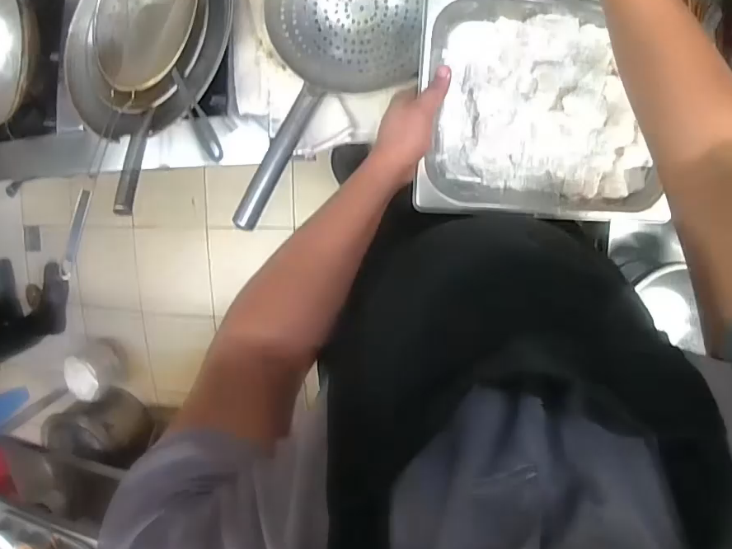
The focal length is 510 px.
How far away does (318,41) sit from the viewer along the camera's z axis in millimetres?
667

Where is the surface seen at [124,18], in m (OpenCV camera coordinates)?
(-0.421, -0.404, 0.695)

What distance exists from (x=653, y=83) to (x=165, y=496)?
0.448 meters

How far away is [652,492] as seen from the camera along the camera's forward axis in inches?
7.29

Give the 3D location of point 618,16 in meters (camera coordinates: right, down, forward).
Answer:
(0.208, -0.218, 0.349)

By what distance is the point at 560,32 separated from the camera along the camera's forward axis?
0.544 m

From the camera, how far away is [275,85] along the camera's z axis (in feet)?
2.235

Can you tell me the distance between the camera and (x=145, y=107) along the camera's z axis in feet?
2.243

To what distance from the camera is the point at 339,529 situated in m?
0.212

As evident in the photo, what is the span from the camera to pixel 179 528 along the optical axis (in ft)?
0.727

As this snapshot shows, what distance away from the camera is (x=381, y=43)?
2.189 ft

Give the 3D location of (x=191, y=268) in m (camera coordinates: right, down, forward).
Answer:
(-0.576, -0.010, 1.602)

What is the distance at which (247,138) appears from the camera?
761 millimetres
